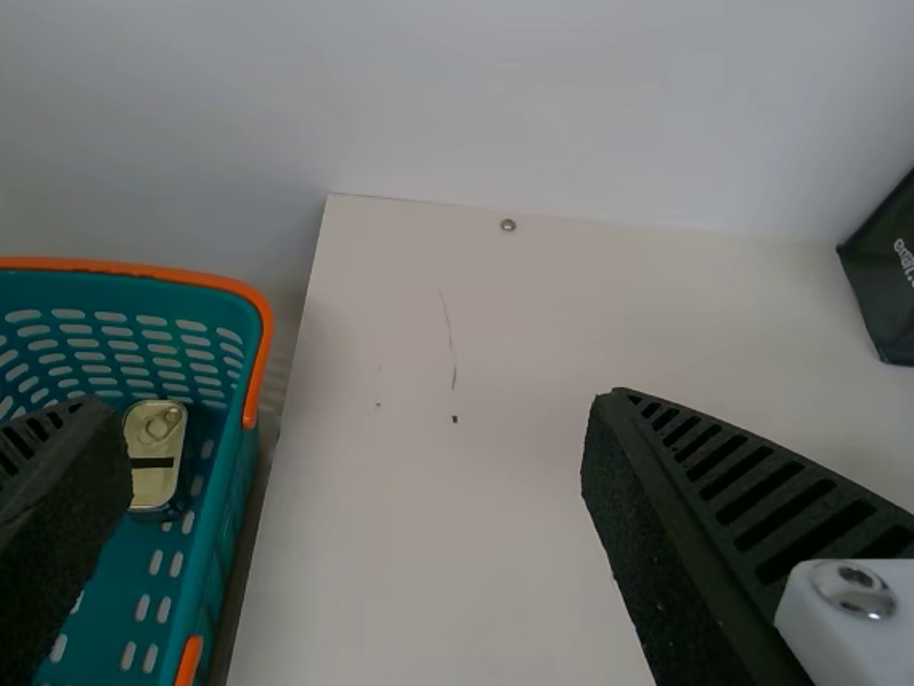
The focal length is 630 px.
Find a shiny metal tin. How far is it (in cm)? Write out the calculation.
Location: (155, 439)
Endpoints: (155, 400), (155, 510)
Span in the image = 510 - 400 = 110 px
Real span ≈ 9.9 cm
Depth = focal length * real span / span in the image = 630 * 9.9 / 110 = 56.7 cm
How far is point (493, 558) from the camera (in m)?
0.418
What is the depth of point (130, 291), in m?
0.483
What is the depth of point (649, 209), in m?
0.578
